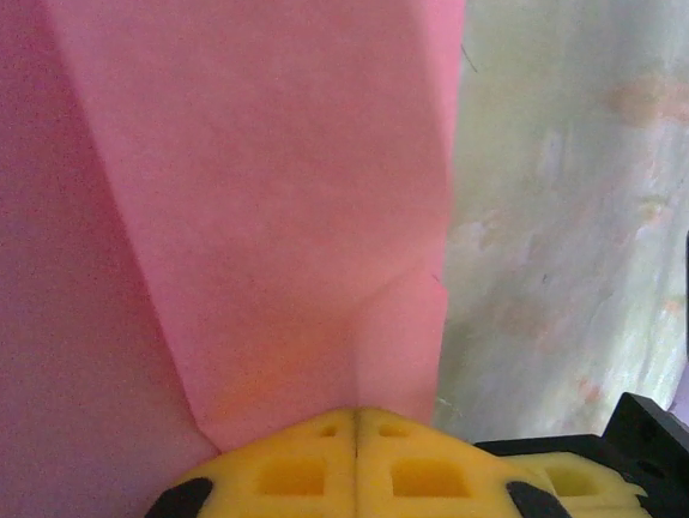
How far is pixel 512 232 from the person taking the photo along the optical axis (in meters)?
0.12

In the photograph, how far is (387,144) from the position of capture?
79 millimetres

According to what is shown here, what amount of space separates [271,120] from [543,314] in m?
0.13

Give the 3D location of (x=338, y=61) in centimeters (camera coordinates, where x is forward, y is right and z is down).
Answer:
(6.7, -0.1, -2.8)

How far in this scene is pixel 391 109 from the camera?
77mm

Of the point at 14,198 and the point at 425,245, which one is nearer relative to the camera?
the point at 14,198

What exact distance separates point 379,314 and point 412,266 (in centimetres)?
1.2

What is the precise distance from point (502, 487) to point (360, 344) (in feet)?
0.11

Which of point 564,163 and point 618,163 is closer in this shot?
point 564,163

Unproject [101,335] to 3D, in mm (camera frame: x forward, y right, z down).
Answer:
(55, -28, 9)

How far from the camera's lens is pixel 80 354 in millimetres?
54

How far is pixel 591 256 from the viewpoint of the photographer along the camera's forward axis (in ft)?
0.57

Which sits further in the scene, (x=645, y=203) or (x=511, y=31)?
(x=645, y=203)

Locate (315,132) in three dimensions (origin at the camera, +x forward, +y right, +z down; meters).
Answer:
(0.068, -0.004, -0.018)

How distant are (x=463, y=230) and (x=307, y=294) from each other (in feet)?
0.15

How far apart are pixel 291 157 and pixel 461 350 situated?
77 millimetres

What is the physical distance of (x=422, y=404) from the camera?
11.0 centimetres

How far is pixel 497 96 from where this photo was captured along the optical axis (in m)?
0.10

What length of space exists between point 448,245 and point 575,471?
64mm

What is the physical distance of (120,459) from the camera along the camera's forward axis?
61 millimetres

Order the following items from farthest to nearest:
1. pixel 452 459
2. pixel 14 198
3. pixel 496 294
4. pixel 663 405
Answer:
pixel 663 405 → pixel 496 294 → pixel 452 459 → pixel 14 198

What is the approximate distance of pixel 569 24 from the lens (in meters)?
0.11

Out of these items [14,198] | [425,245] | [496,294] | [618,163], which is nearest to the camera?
[14,198]
